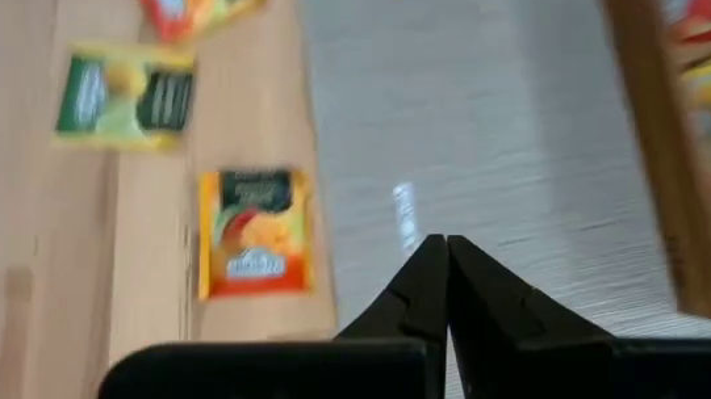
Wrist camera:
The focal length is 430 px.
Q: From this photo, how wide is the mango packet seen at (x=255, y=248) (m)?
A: roughly 0.065 metres
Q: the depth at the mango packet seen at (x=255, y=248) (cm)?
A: roughly 25.2 centimetres
